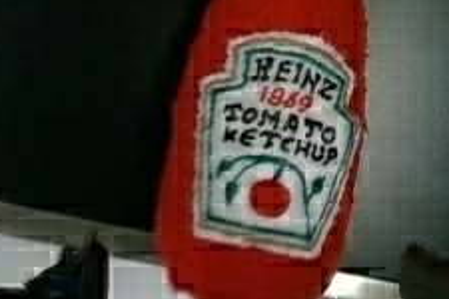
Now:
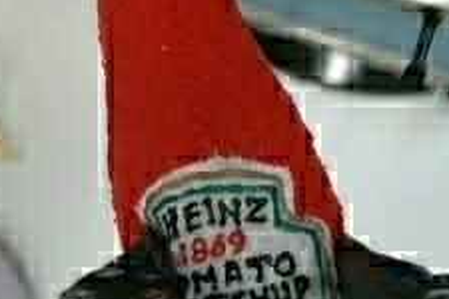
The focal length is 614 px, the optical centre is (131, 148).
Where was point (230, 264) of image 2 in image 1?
moved
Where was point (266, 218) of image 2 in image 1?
moved
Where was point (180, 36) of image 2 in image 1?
moved
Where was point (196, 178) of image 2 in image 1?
moved
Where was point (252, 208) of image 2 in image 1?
moved
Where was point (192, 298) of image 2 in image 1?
moved
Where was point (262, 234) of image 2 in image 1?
moved
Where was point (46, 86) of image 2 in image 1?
out of view
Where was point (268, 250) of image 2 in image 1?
moved
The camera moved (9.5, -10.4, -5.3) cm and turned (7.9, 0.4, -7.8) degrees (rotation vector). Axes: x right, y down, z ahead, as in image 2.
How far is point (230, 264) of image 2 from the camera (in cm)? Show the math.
In image 1: it moved, so can't triangulate
Estimated depth ≈ 14.6 cm
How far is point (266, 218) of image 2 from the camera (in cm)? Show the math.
In image 1: it moved, so can't triangulate
Estimated depth ≈ 14.9 cm
